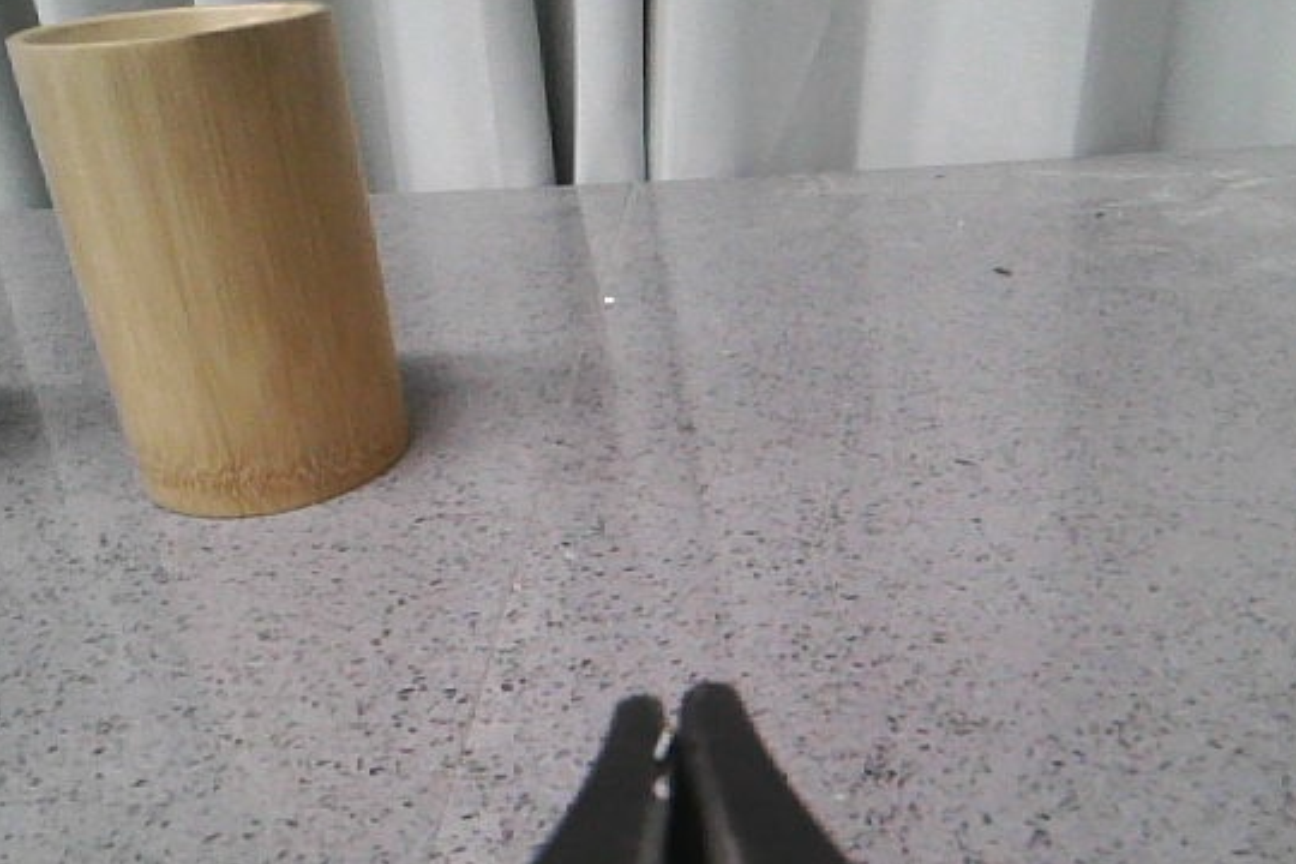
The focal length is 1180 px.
A grasp on the bamboo holder requires a jaw opening of about 7.8cm.
The bamboo holder has a depth from the camera of 30.1cm.
The overall length of the bamboo holder works out to 15.0cm.
